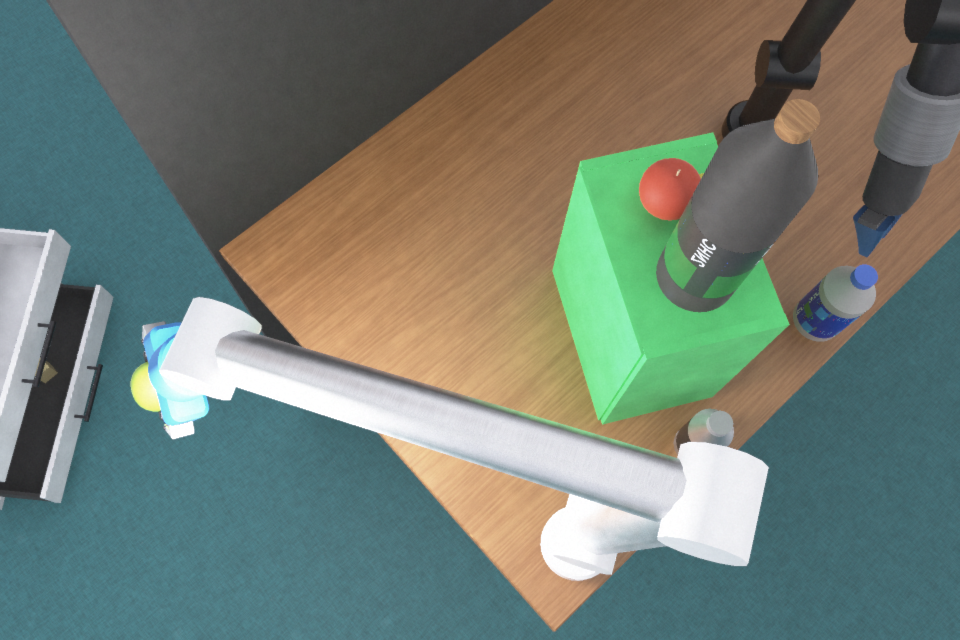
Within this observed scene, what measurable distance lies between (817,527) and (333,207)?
1.446 metres

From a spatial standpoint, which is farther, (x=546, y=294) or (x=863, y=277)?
(x=546, y=294)

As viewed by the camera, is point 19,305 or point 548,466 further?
point 19,305

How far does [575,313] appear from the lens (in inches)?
47.06

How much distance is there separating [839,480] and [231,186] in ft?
5.370

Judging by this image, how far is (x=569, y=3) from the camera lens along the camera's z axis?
1.449m

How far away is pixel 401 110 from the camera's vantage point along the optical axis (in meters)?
1.361

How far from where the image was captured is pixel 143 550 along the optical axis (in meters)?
2.029

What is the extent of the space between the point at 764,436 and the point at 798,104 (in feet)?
5.320

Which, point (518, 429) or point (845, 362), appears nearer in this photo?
point (518, 429)

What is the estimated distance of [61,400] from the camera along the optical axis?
83.63 inches

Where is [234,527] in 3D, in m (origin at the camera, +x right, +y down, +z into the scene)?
(-0.578, 0.488, 2.051)

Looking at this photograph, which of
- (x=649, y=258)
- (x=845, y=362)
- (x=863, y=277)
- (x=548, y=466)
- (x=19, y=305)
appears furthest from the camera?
(x=845, y=362)

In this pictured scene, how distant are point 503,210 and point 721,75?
432 millimetres

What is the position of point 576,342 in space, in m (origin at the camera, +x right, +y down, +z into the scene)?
(0.136, 0.032, 1.232)

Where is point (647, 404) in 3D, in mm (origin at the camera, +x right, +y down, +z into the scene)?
(222, 112, 1153)

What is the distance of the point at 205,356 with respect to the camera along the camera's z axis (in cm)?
80.6

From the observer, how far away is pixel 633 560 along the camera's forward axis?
6.713ft

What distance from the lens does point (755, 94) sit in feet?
4.142

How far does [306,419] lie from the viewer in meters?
2.143

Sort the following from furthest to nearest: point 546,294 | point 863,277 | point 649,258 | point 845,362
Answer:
point 845,362 → point 546,294 → point 863,277 → point 649,258

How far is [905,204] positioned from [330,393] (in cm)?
56.8

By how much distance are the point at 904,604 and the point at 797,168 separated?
171.0cm
